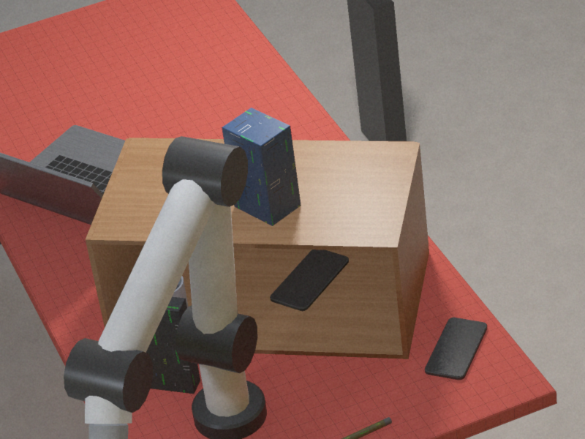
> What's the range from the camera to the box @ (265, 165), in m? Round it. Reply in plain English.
Maybe 3.2 m.
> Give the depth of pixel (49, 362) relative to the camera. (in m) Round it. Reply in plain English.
4.5 m from the camera.
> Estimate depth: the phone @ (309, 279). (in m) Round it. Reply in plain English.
Estimated at 3.5 m.
